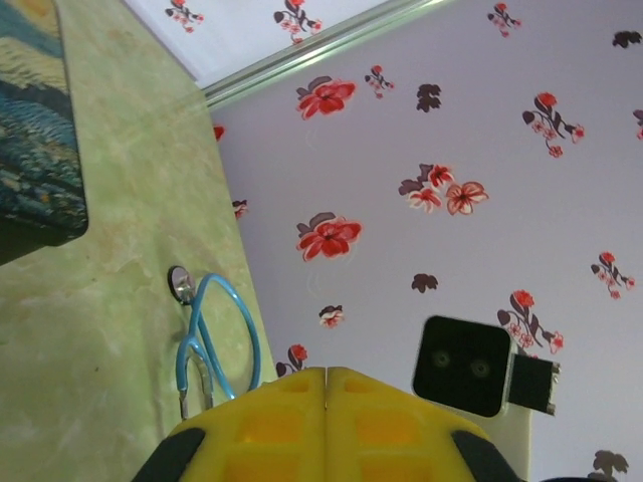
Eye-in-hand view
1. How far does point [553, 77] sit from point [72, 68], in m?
Roughly 0.712 m in a straight line.
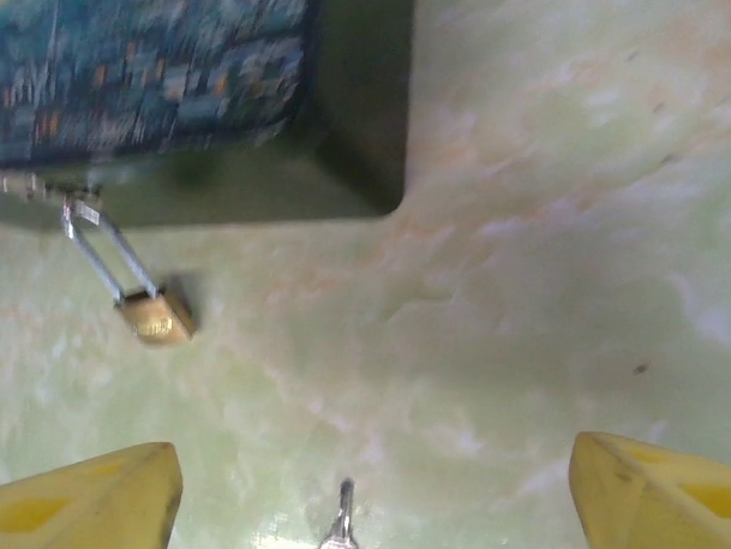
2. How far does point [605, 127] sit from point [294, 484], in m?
Roughly 0.183 m in a straight line.
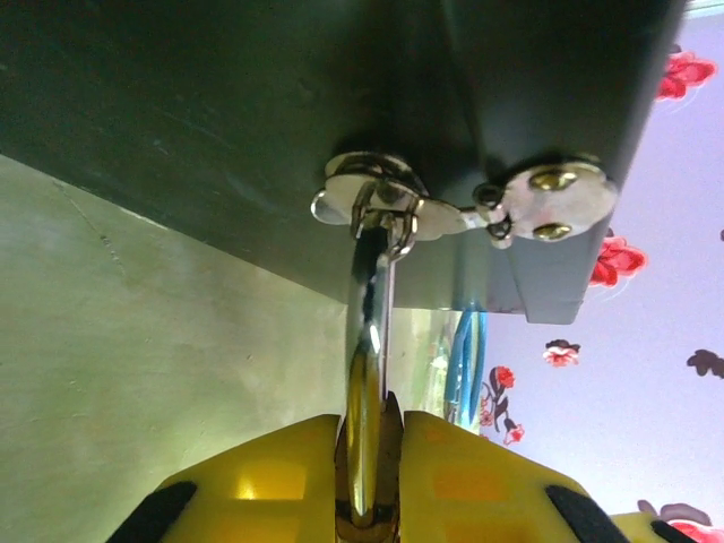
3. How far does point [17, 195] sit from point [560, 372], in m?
Roughly 0.635 m in a straight line.
